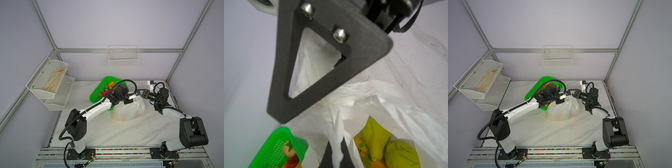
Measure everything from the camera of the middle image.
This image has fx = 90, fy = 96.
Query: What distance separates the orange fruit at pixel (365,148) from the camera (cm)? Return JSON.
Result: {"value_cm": 22.1}
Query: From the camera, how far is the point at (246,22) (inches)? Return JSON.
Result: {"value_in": 14.3}
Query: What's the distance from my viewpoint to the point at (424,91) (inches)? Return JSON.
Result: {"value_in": 9.9}
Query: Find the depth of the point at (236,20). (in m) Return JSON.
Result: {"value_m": 0.338}
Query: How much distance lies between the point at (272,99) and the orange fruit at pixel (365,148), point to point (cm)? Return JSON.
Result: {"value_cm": 23.1}
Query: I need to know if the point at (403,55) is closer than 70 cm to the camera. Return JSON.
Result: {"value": true}
